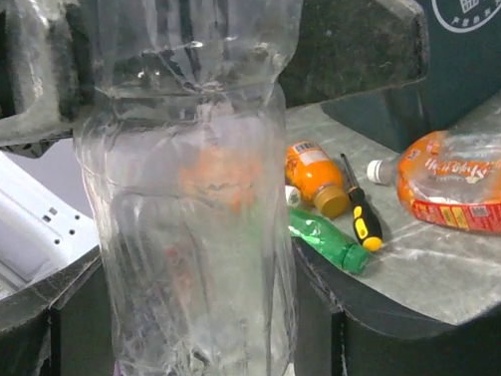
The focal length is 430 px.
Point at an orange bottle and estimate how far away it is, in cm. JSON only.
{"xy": [313, 174], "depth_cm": 57.0}
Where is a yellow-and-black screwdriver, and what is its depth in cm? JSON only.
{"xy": [366, 220], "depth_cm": 50.5}
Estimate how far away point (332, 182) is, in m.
0.559
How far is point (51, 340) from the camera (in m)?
0.079
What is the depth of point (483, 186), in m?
0.436
